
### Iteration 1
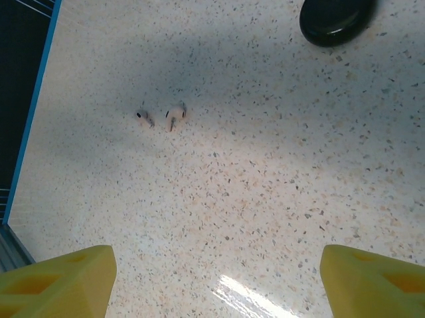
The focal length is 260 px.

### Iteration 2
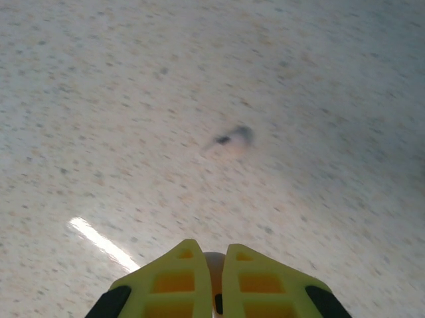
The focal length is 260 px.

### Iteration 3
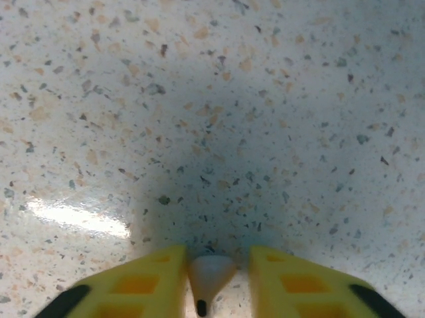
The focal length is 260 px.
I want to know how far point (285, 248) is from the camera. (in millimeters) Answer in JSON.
{"value_mm": 96}
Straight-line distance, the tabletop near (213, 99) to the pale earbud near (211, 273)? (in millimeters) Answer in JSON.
{"value_mm": 57}
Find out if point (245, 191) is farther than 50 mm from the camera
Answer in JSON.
{"value": true}
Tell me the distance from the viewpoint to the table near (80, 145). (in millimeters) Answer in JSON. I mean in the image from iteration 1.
{"value_mm": 409}
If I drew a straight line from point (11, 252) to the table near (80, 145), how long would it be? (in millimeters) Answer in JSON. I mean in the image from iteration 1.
{"value_mm": 317}
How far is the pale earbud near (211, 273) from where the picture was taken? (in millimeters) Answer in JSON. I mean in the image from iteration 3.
{"value_mm": 86}
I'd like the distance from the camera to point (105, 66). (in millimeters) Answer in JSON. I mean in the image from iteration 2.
{"value_mm": 190}
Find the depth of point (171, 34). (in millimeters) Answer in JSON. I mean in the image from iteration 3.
{"value_mm": 77}
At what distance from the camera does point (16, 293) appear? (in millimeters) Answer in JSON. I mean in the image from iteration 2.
{"value_mm": 193}
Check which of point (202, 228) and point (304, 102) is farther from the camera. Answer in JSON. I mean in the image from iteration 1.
{"value": "point (202, 228)"}
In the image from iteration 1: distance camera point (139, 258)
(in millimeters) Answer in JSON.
{"value_mm": 283}
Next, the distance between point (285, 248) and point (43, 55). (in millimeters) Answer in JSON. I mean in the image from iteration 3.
{"value_mm": 102}
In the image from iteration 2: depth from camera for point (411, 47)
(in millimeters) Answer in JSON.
{"value_mm": 179}
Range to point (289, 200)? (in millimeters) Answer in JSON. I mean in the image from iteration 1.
{"value_mm": 191}
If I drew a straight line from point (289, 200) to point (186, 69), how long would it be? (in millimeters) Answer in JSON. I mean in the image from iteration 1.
{"value_mm": 179}
